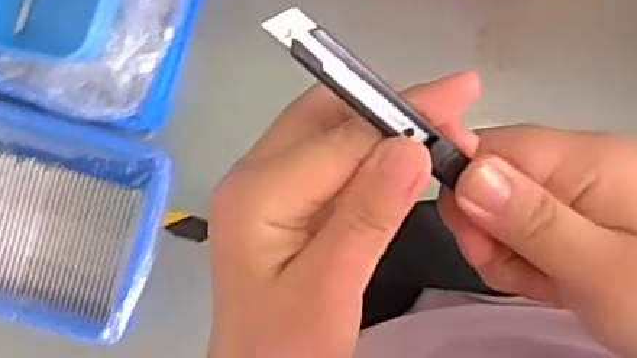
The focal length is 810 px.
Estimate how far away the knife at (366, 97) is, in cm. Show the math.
Edges: (273, 15), (459, 176)
Actual size parallel to the image plane ≈ 6.8 cm
Apparent size = √((459 - 273)² + (176 - 15)²) = 246 px
Distance from the camera = focal length · actual size / apparent size = 810 · 6.8 / 246 = 22.4 cm
